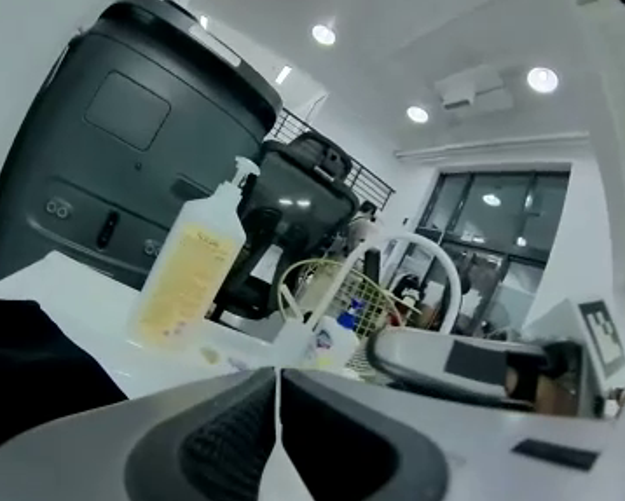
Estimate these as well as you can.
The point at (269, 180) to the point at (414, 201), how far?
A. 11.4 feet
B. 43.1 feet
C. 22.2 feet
C
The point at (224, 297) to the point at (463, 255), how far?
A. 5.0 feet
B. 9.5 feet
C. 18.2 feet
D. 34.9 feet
C
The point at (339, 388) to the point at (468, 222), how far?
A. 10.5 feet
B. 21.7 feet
B
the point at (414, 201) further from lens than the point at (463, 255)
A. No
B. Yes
B
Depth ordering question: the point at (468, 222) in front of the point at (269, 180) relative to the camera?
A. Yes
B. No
B
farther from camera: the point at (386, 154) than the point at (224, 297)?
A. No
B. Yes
B
